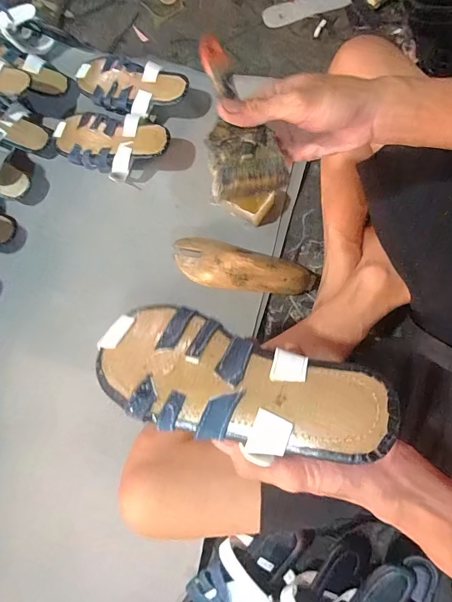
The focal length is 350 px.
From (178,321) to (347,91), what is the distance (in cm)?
23.9

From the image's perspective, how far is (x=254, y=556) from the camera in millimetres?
539

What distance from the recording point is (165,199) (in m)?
0.652

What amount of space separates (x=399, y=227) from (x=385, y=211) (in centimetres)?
3.0

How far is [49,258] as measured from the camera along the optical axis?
67.0cm

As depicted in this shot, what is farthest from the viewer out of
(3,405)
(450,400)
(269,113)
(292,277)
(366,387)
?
(3,405)

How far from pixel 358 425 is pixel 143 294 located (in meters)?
0.480

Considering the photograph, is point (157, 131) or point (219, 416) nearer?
point (219, 416)

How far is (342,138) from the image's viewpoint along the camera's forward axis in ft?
1.007

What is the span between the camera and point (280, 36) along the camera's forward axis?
674 mm

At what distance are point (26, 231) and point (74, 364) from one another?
10.65 inches

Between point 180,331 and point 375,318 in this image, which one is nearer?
point 180,331

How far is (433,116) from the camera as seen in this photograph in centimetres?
28.7

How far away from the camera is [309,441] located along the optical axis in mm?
231

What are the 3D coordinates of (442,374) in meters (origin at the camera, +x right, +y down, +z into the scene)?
(0.237, 0.078, 0.375)

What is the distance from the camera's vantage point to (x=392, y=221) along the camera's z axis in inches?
18.09

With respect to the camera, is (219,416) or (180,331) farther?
(180,331)

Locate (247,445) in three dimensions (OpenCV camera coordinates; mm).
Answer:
(17, 95, 250)

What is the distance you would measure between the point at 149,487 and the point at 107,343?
186mm

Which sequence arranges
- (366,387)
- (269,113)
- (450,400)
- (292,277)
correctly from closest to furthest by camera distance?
(366,387) → (269,113) → (450,400) → (292,277)

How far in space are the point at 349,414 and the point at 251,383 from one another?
0.070 metres

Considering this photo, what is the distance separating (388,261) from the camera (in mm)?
454

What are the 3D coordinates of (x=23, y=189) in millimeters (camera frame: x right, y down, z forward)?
(-359, -206, 653)
